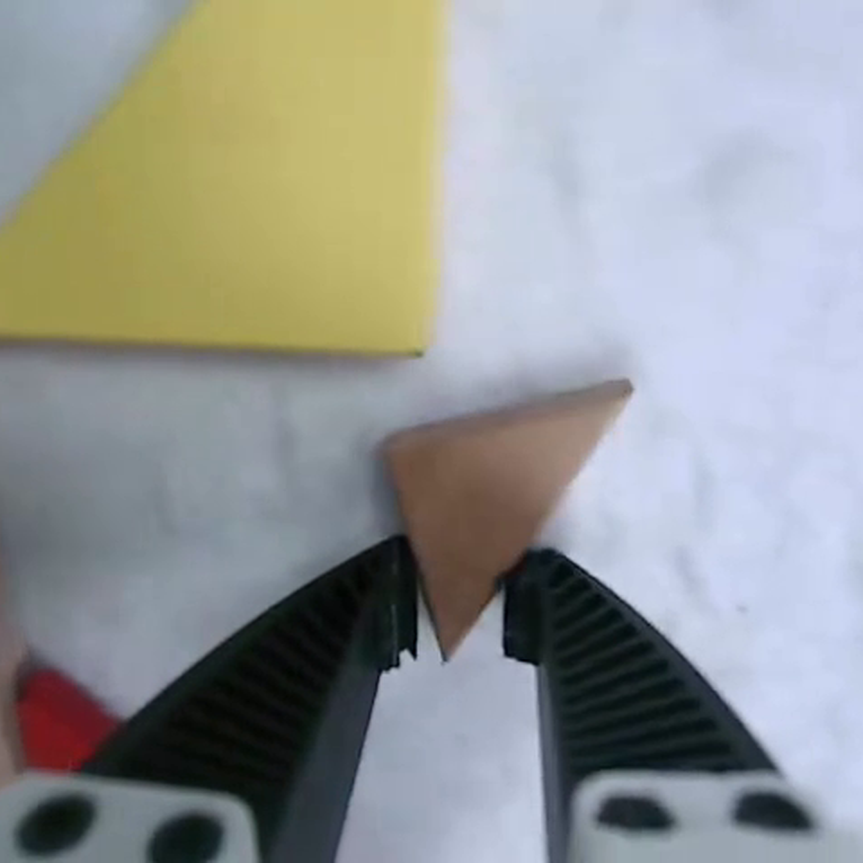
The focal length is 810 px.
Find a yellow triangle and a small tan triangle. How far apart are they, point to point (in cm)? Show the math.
Yellow triangle: at (252, 191), depth ≈ 9.9 cm
Small tan triangle: at (498, 471), depth ≈ 10.5 cm
Offset in the image plane ≈ 4.6 cm
Depth offset = 10.5 - 9.9 = 0.6 cm
Straight-line distance = sqrt(offset in the image plane^2 + depth offset^2) = sqrt(4.6^2 + 0.6^2) = 4.6 cm
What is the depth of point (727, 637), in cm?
12.0
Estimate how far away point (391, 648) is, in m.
0.115
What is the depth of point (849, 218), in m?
0.099
